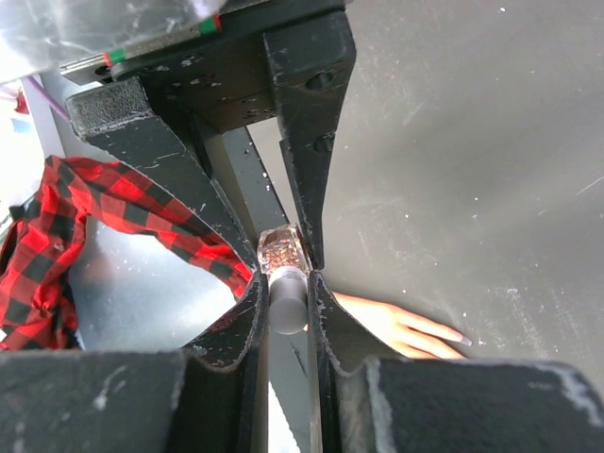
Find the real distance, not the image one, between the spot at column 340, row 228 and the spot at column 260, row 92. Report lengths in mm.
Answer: 287 millimeters
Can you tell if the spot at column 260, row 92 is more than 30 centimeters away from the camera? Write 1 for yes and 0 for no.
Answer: 0
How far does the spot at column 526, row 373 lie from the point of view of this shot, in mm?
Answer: 33 millimeters
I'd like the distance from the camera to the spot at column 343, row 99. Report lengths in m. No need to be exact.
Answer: 0.11 meters
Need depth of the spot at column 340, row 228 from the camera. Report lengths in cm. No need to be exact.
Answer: 41 centimeters
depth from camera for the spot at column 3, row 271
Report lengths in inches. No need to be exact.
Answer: 25 inches
